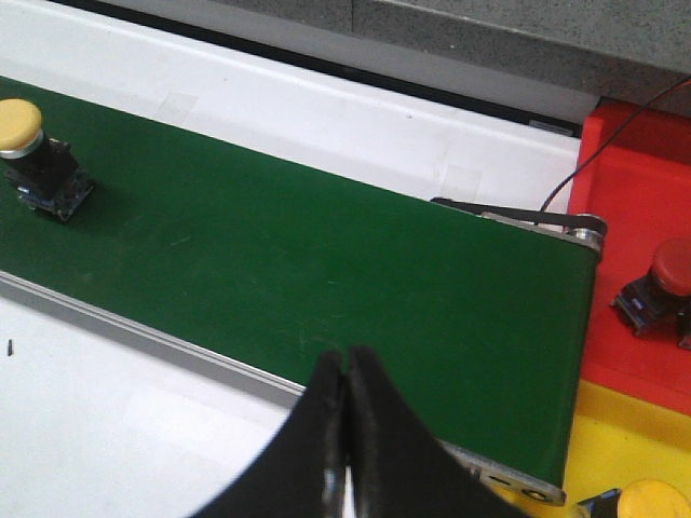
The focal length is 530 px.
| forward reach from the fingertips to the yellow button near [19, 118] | 21.0 centimeters. |
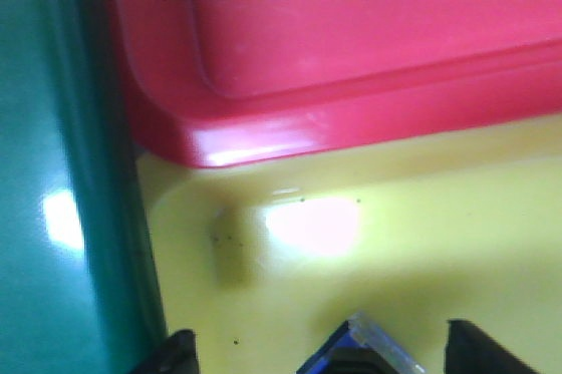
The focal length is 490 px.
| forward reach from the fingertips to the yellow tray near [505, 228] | 6.1 centimeters. |
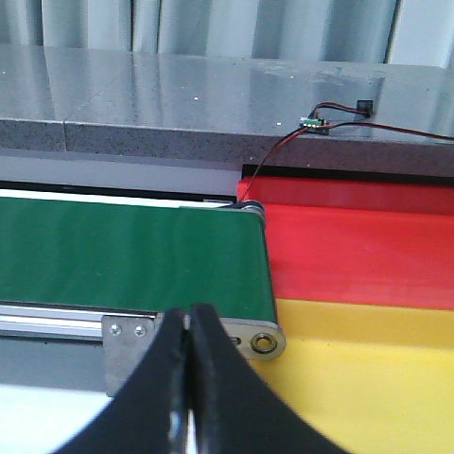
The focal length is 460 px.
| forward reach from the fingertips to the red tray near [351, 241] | 37.6 centimeters. |
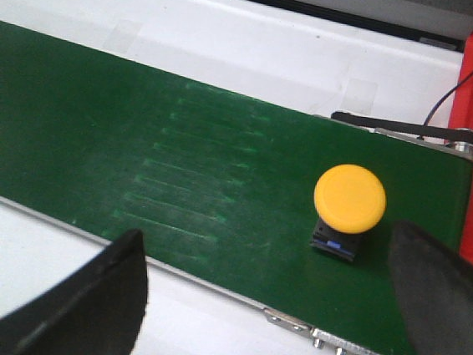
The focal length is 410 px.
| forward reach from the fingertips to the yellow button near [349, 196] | 11.1 centimeters. |
